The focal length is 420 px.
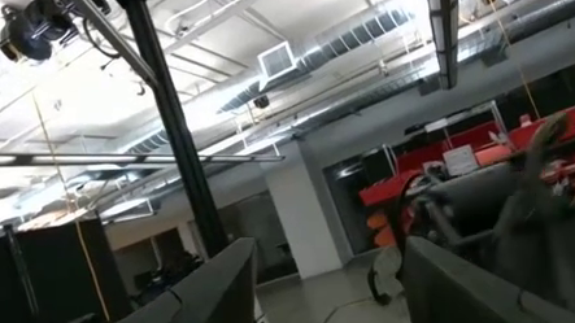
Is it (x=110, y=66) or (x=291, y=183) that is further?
(x=291, y=183)

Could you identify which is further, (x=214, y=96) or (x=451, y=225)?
(x=214, y=96)

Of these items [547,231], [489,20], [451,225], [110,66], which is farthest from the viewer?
[489,20]

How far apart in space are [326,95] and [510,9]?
2196 millimetres

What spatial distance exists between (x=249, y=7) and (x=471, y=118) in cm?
278.4

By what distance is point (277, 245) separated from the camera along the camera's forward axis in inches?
225.13

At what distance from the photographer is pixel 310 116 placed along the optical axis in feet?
17.896

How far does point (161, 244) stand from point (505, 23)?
4689 mm

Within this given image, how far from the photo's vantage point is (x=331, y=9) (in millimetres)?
3978

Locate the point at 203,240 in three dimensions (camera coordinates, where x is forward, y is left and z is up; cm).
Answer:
(76.5, 15.5, -14.6)

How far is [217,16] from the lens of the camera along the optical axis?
134.93 inches

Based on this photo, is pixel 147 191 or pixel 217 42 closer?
pixel 217 42

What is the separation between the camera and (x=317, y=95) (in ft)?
17.790

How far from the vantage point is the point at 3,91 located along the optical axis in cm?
333.7

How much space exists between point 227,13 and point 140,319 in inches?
142.26

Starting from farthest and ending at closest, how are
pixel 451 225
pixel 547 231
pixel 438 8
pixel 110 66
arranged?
pixel 110 66 → pixel 438 8 → pixel 451 225 → pixel 547 231

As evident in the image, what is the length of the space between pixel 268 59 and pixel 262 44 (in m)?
0.154

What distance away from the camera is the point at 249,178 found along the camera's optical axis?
19.639 feet

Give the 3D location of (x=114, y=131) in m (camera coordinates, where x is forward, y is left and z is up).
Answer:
(4.722, 1.943, 0.332)

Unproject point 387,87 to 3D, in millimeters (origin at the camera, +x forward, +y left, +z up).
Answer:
(5256, -1237, 912)

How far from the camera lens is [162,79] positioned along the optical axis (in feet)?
2.633

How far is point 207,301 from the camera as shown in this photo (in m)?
0.069

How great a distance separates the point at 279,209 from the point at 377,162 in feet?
4.788
